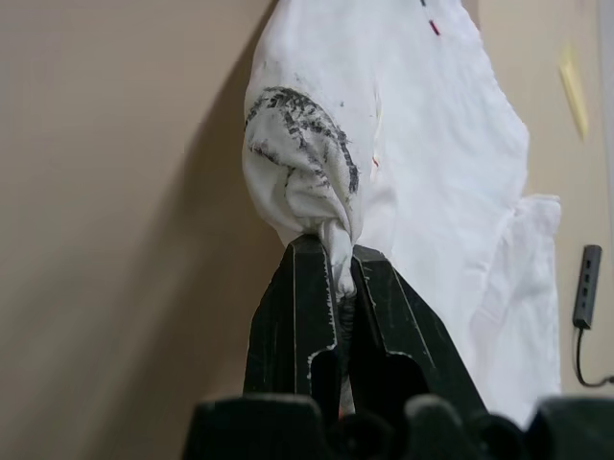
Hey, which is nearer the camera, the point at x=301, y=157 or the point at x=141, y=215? the point at x=301, y=157
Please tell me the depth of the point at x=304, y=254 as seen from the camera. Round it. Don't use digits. eight centimetres
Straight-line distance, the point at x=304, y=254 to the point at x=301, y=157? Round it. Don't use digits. two centimetres
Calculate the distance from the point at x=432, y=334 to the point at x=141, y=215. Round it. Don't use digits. ten centimetres
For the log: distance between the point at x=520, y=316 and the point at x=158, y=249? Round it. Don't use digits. twenty-nine centimetres
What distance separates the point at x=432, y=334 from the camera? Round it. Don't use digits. six centimetres
